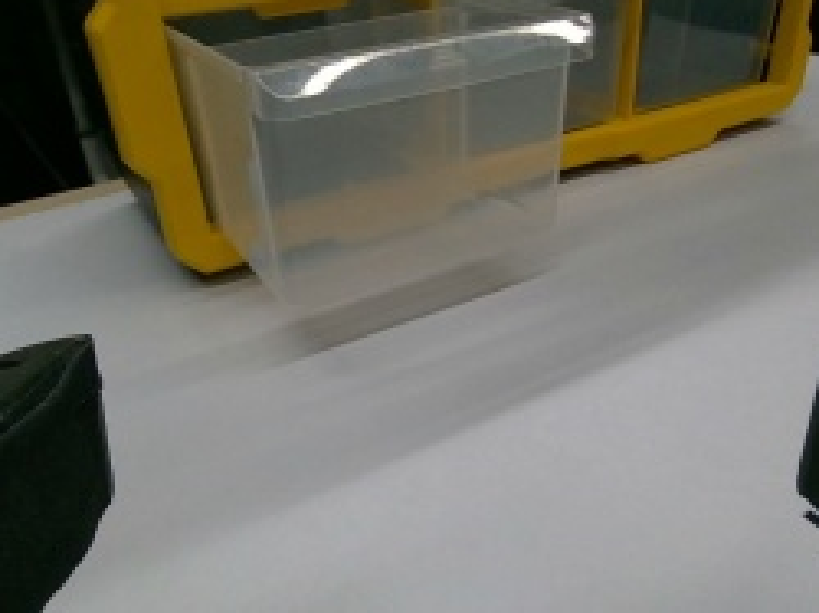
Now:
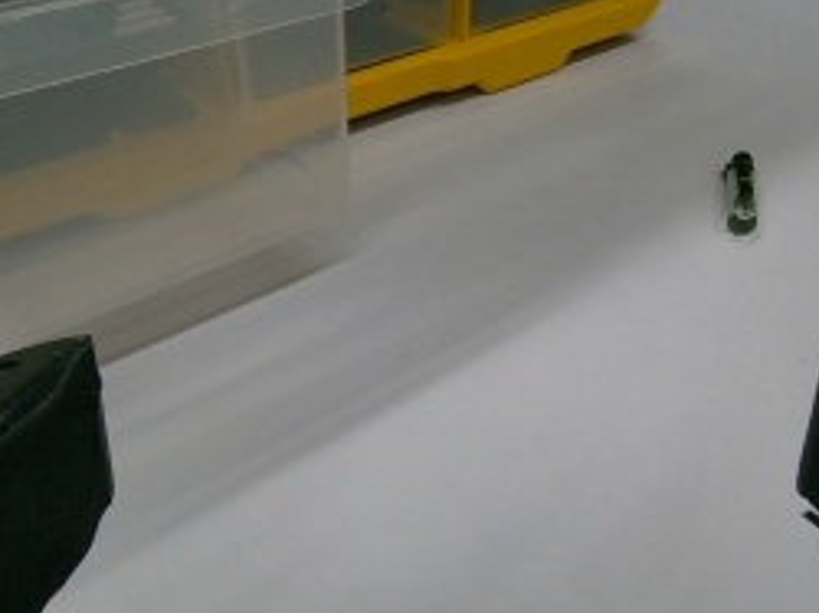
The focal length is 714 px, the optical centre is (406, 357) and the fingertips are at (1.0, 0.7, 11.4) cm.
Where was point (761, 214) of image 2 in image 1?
out of view
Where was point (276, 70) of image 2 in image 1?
[499, 122]
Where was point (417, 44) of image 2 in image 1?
[587, 120]
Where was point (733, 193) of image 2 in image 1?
out of view
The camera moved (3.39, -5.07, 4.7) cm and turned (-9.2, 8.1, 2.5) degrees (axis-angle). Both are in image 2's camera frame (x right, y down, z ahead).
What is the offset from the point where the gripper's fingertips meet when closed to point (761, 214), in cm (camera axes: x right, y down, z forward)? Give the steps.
Same point in image 1: out of view, so can't triangulate
Estimated depth ≈ 26.7 cm
Right of the camera = (x − centre x) × depth / focal length = (761 − 406) × 26.7 / 714 = 13.3 cm
Down from the camera = (y − centre y) × depth / focal length = (214 − 357) × 26.7 / 714 = -5.3 cm
Offset = (right, down, depth) − fingertips = (13.3, -5.3, 26.7) − (1.0, 0.7, 11.4) = (12.3, -6.0, 15.3) cm
Would closing now pinch that exact spot? no
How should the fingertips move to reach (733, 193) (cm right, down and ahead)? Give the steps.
Same point in image 1: out of view, so can't triangulate
Estimated depth ≈ 27.0 cm
Right of the camera ≈ 12.5 cm
Down from the camera ≈ -6.3 cm
Offset = (right, down, depth) − fingertips = (12.5, -6.3, 27.0) − (1.0, 0.7, 11.4) = (11.5, -7.0, 15.6) cm
Would closing now pinch that exact spot? no
